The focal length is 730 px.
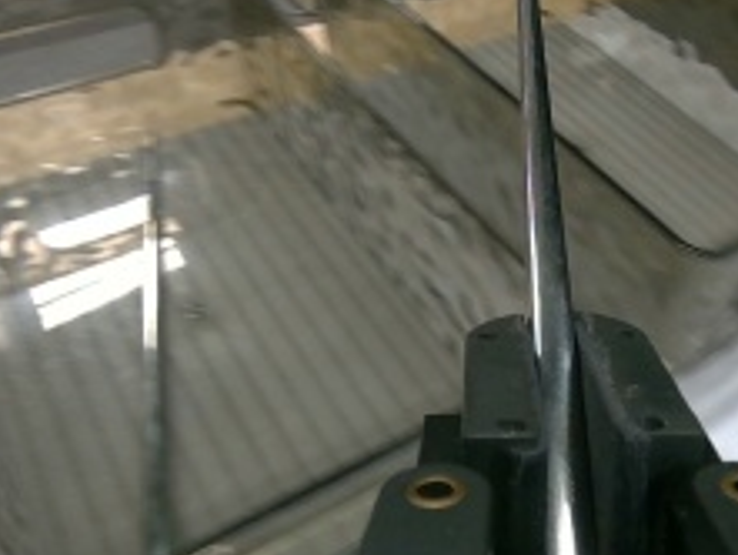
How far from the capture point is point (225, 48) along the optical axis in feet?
1.207

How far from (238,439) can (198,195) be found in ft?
0.427

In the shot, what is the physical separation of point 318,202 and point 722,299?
0.180m

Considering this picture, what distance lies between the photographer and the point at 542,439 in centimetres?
7.9

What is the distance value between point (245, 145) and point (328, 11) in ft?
0.264

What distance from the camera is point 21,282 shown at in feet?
1.014

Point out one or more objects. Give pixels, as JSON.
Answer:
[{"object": "slim metal rod", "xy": [539, 175]}]

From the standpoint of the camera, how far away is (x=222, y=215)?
1.091 ft

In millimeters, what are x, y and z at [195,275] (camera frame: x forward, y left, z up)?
(308, 68, 0)

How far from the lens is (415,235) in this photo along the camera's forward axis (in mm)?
265

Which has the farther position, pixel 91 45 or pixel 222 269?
pixel 91 45

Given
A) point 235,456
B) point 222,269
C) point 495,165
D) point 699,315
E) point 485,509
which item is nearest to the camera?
point 485,509

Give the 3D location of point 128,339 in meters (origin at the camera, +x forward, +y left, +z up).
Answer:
(0.286, 0.087, -0.024)

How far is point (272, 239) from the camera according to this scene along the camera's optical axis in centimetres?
32.0

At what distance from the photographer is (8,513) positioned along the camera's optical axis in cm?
23.3

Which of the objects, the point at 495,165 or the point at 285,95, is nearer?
the point at 495,165

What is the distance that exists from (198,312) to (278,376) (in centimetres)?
4.5

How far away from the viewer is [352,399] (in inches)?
10.31
